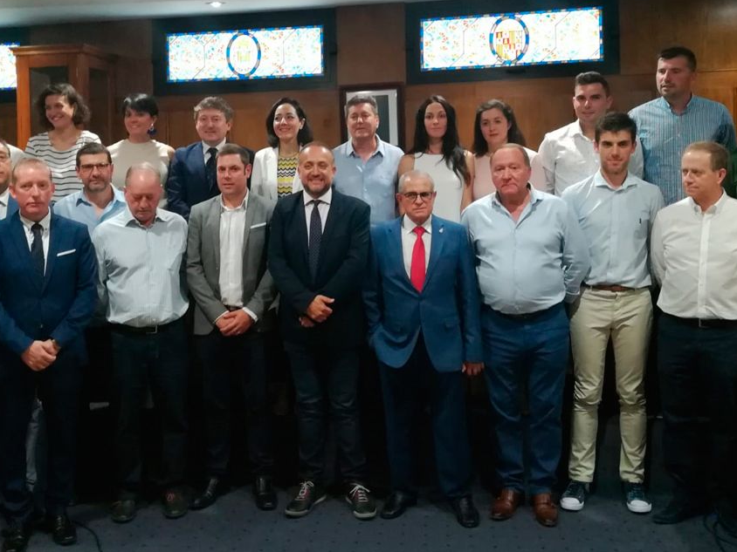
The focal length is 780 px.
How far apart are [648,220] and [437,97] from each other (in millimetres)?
1150

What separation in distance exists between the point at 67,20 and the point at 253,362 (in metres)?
5.04

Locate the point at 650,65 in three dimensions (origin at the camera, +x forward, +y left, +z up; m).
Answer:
(6.74, -2.38, 1.78)

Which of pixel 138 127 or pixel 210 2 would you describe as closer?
pixel 138 127

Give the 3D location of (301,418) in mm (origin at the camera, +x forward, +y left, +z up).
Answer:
(3417, 293, -623)

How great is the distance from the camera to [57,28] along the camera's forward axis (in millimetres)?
7167

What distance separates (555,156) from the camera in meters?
3.98

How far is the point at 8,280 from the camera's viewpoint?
3017mm

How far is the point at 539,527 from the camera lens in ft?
10.7

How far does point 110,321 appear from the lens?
3298 mm

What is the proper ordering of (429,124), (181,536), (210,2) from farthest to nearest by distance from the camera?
(210,2)
(429,124)
(181,536)

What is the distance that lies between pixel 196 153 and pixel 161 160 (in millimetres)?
301

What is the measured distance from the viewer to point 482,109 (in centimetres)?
399

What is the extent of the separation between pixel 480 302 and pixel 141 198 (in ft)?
5.00

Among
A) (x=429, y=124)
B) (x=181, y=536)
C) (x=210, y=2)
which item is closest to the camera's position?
(x=181, y=536)

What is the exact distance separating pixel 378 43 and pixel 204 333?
4387 millimetres

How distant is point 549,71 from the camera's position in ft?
22.4

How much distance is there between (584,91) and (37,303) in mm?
2723

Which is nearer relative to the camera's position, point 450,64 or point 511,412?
point 511,412

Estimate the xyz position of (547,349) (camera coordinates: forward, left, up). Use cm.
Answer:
(332, -75, -31)

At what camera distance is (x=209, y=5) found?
6725 millimetres

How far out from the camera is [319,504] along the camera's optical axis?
3.47m

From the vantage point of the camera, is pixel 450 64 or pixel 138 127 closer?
pixel 138 127
